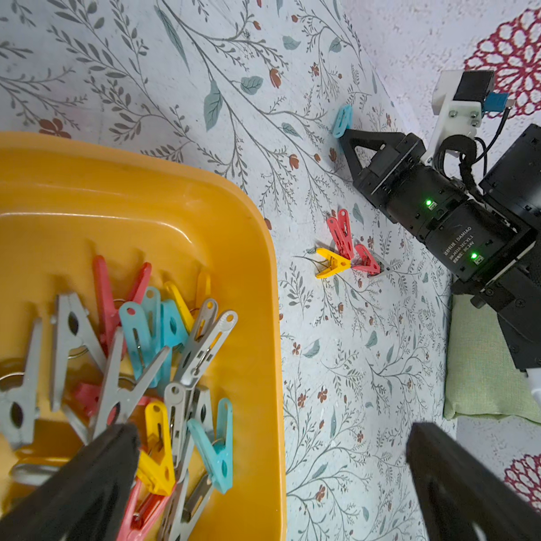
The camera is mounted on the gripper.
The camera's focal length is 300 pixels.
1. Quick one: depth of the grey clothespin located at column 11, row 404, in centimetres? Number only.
13.9
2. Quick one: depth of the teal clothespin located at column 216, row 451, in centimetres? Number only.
20.5
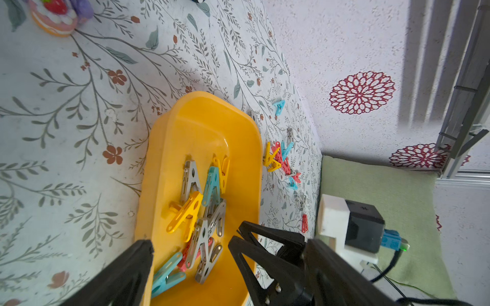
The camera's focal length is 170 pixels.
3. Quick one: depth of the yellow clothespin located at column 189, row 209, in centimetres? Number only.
21.2
